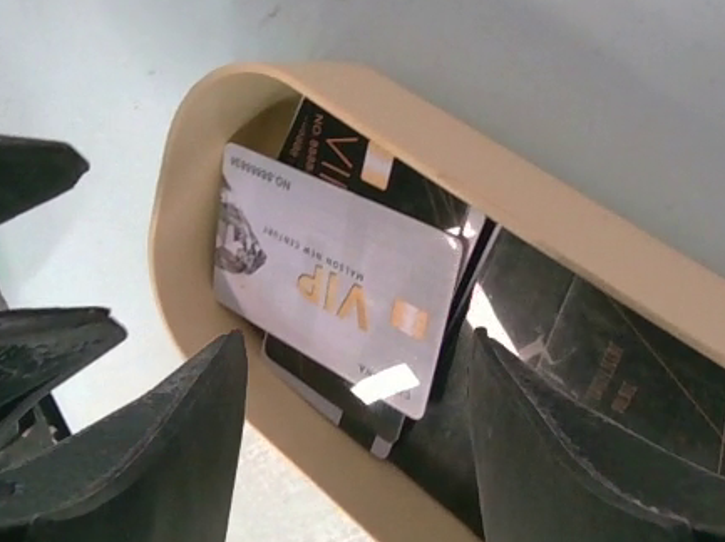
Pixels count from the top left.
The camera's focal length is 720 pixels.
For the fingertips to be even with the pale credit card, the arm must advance 4.5 cm.
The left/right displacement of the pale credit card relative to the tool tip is 0.6 cm to the left.
